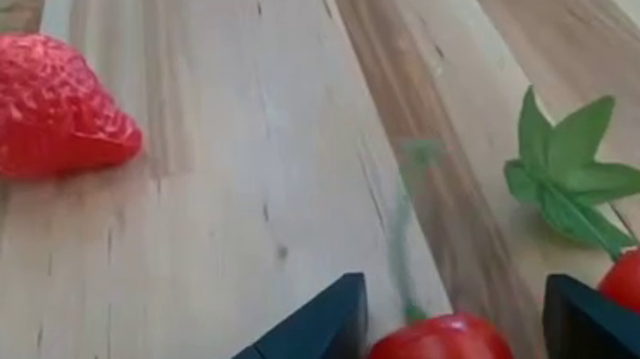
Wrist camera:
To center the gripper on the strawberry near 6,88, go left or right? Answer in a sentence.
The lateral correction needed for the strawberry near 6,88 is to the left.
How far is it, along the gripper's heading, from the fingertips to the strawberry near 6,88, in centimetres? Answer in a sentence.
In the gripper's forward direction, the gap from the tips to the strawberry near 6,88 measures 1.7 centimetres.
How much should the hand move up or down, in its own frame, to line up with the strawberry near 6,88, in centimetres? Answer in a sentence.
Looking through the wrist camera, the vertical separation between the gripper's forward line and the strawberry near 6,88 is 3.8 centimetres up.
